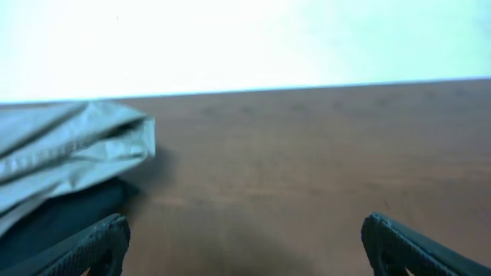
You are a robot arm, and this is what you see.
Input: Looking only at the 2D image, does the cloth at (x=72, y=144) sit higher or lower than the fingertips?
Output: Higher.
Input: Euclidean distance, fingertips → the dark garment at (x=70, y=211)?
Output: Roughly 8.5 inches.
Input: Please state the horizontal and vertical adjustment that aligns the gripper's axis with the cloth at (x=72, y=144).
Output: Left 6.6 inches, then down 1.5 inches.
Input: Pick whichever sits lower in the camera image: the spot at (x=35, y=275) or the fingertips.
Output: The spot at (x=35, y=275).
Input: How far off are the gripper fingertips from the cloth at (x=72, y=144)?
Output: Roughly 8.8 inches.
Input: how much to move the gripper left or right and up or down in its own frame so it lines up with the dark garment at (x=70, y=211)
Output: Left 6.5 inches, then down 3.6 inches.
